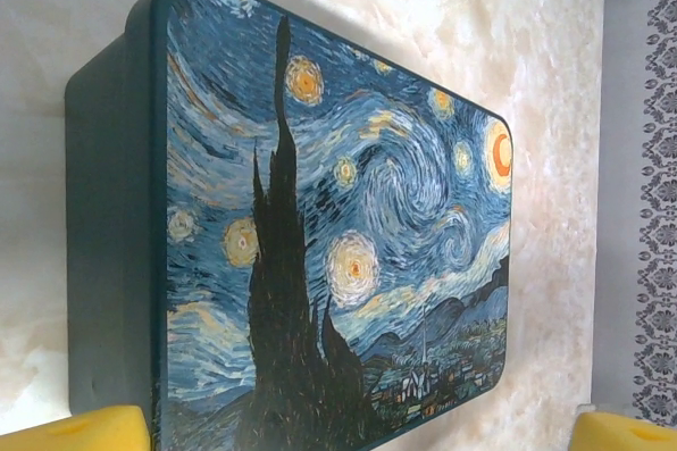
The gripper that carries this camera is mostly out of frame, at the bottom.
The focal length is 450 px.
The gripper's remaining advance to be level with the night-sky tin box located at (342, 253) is 2 in.
